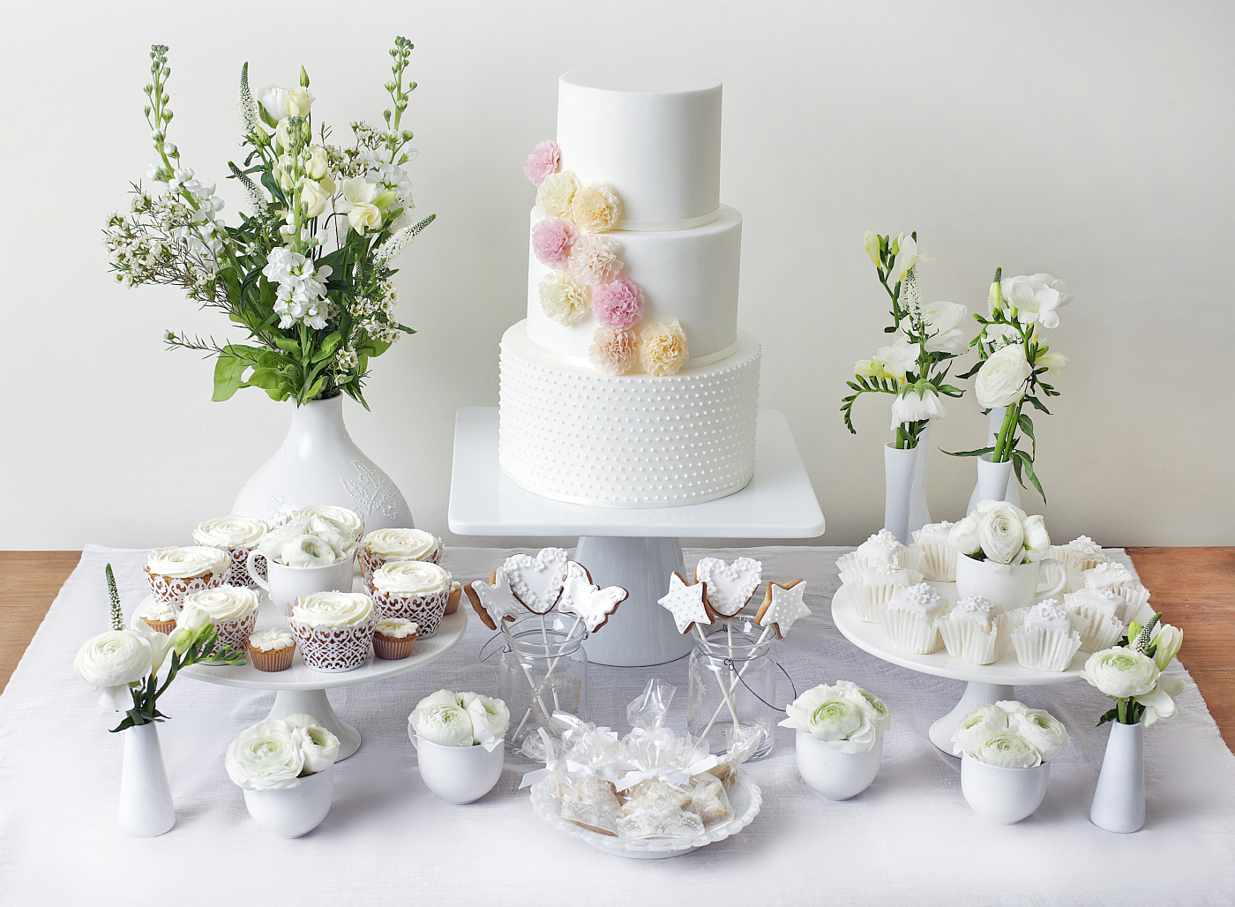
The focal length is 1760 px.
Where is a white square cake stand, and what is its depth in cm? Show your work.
Pixel: (633, 533)
Edges: (452, 518), (819, 533)
Size in the image = √((819 - 452)² + (533 - 518)²) = 367 px
Real size ≈ 35.9 cm
Depth = focal length · real size / size in the image = 1760 · 35.9 / 367 = 172.2 cm
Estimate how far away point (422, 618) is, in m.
1.588
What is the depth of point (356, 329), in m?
1.742
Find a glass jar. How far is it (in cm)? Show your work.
Pixel: (541, 675)
Edges: (519, 754), (550, 613)
Size in the image = √((550 - 519)² + (754 - 613)²) = 144 px
Real size ≈ 13.6 cm
Depth = focal length · real size / size in the image = 1760 · 13.6 / 144 = 166.2 cm
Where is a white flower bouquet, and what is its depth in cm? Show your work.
Pixel: (280, 240)
Edges: (247, 64), (309, 398)
Size in the image = √((309 - 247)² + (398 - 64)²) = 340 px
Real size ≈ 33.0 cm
Depth = focal length · real size / size in the image = 1760 · 33.0 / 340 = 170.8 cm
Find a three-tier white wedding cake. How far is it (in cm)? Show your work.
Pixel: (632, 304)
Edges: (625, 505), (639, 71)
Size in the image = √((639 - 625)² + (505 - 71)²) = 434 px
Real size ≈ 40.0 cm
Depth = focal length · real size / size in the image = 1760 · 40.0 / 434 = 162.2 cm
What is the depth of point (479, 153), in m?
1.925
